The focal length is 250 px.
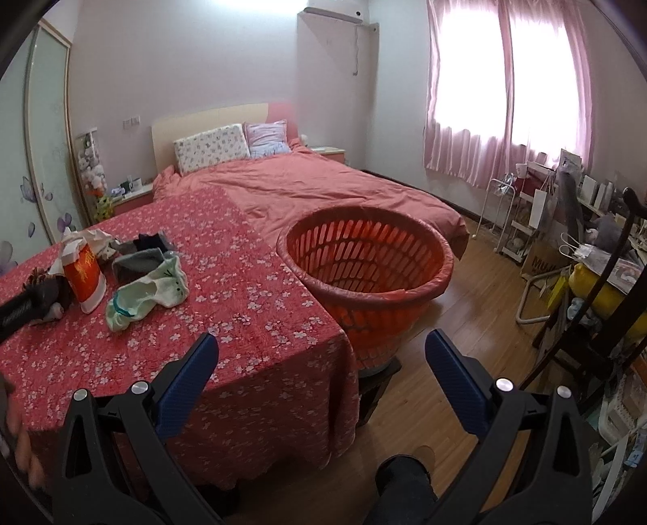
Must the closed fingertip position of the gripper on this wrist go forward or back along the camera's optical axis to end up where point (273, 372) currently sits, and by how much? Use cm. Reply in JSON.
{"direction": "forward", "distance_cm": 6.2}

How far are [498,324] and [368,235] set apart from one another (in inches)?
42.24

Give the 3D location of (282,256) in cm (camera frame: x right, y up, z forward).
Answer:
(-5.5, 0.9, 33.0)

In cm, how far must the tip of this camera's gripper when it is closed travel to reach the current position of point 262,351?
9.3

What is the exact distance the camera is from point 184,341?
0.646 ft

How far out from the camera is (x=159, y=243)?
0.951 feet

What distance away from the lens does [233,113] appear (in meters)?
1.939

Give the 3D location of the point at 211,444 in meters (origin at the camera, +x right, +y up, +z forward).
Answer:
(-0.125, -0.203, 0.201)

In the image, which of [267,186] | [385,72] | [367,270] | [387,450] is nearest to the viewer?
[367,270]

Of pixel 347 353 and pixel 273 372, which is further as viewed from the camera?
pixel 347 353

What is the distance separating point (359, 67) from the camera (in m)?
2.369

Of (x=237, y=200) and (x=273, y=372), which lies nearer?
(x=273, y=372)

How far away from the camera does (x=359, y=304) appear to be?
10.55 inches

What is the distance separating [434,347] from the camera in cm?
9.6

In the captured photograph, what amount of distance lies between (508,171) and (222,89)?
2678 millimetres

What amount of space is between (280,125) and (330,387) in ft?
8.241

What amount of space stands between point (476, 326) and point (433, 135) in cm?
199.1

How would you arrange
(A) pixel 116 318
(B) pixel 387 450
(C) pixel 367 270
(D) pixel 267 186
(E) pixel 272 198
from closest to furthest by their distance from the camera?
(A) pixel 116 318 < (C) pixel 367 270 < (B) pixel 387 450 < (E) pixel 272 198 < (D) pixel 267 186

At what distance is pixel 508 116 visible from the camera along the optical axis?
1356 millimetres

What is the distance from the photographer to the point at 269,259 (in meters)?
0.310

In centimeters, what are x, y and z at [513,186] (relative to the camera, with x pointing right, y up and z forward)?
(139.7, 56.2, 137.6)

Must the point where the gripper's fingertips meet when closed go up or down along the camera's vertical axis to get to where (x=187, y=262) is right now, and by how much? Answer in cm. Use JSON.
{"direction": "up", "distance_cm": 3.7}

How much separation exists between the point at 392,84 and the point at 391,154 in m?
0.902

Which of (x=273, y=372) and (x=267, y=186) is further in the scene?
(x=267, y=186)

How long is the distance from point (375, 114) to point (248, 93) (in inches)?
62.44

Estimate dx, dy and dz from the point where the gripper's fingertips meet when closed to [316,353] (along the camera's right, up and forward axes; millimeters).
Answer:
(-8, -43, 79)

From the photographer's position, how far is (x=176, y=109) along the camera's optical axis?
5.464 feet
